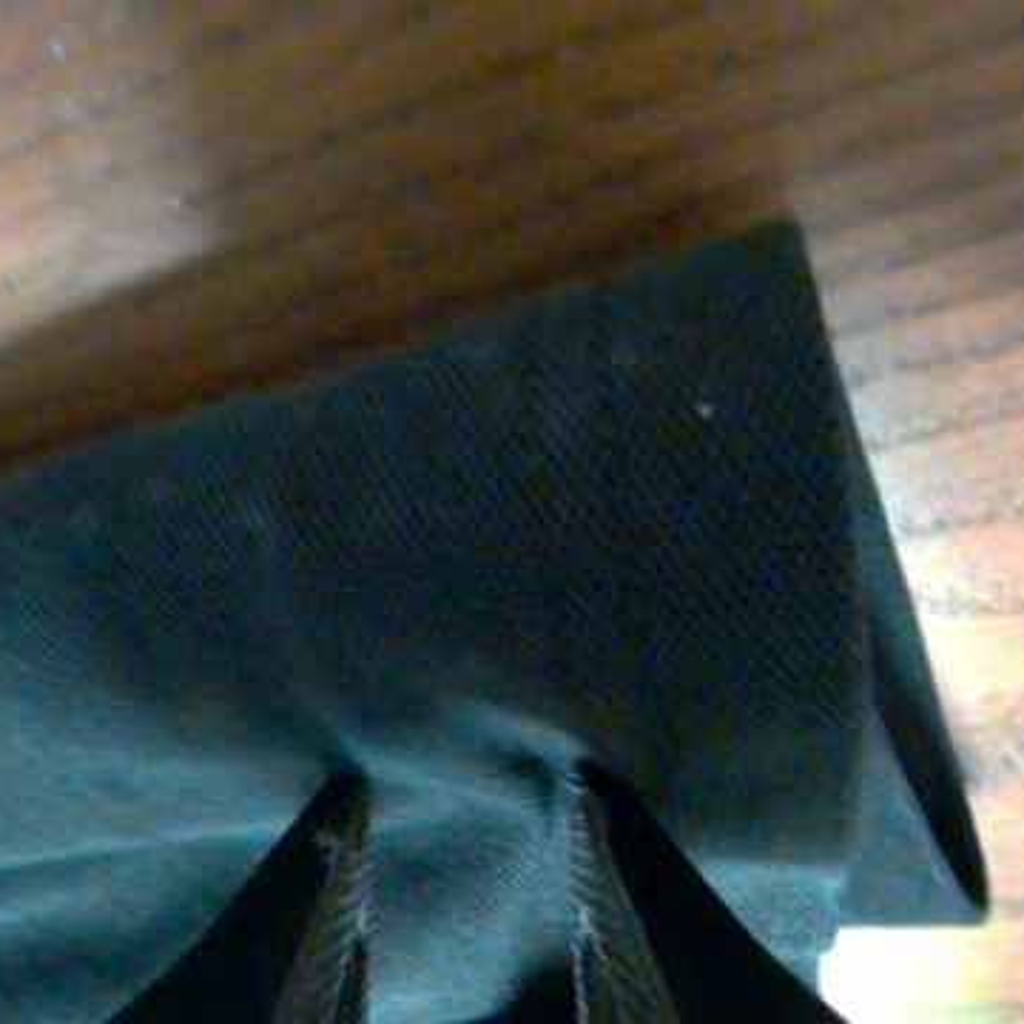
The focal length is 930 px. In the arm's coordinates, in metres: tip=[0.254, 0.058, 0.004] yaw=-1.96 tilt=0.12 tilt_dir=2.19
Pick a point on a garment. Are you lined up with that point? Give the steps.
Garment: pixel (465, 570)
Where the gripper would land: (469, 796)
Offset right in the picture ≈ 0.000 m
Offset up in the picture ≈ 0.030 m
Picture right, in the arm's axes = (cos(yaw), sin(yaw)) = (cos(-1.96), sin(-1.96)) = (-0.379, -0.925)
Picture up, in the arm's axes = (-sin(yaw), cos(yaw)) = (0.925, -0.379)
Move = offset right × picture right + offset up × picture up = 0.000 × (-0.379, -0.925) + 0.030 × (0.925, -0.379) = (0.028, -0.011) m
Target = tip + move = (0.254, 0.058) + (0.028, -0.011) = (0.282, 0.047) m
Distance to move = √(0.028² + (-0.011)²) = 0.030 m
Lined up (within 0.02 m)? 0.030 ≥ 0.02, so no
